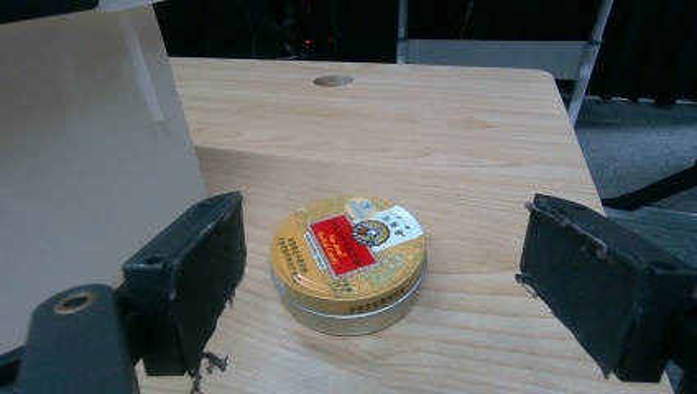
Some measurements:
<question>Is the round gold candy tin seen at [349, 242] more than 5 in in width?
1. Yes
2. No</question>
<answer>2</answer>
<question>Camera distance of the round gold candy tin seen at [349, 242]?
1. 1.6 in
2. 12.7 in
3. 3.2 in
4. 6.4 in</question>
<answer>4</answer>
